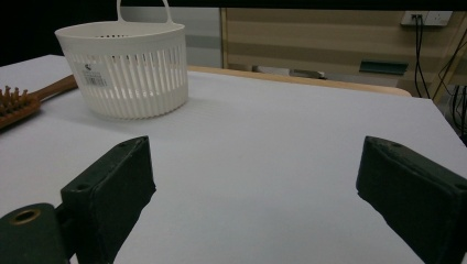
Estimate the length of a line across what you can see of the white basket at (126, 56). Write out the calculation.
True span ≈ 14.0 cm
Edges: (78, 84), (184, 38)
Apparent span = √((184 − 78)² + (84 − 38)²) = 116 px
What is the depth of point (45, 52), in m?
1.324
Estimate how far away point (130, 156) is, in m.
0.075
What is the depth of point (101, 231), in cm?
6.1
